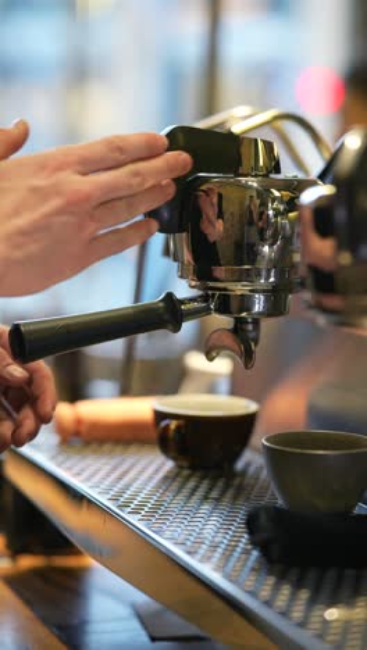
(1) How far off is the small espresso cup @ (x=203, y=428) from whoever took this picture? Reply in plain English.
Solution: Roughly 1.342 m.
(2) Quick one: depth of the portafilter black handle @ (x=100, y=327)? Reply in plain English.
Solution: The portafilter black handle @ (x=100, y=327) sits about 1.087 m away.
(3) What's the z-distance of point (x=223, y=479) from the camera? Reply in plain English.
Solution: Close to 1.320 m.
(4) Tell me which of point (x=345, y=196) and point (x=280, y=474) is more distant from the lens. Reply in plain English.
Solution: Point (x=280, y=474).
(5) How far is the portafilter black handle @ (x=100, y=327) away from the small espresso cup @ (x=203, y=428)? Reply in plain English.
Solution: approx 0.275 m
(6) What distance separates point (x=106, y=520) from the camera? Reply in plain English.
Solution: Estimated at 1.219 m.
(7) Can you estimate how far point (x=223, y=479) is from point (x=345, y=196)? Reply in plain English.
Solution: Approximately 0.367 m.
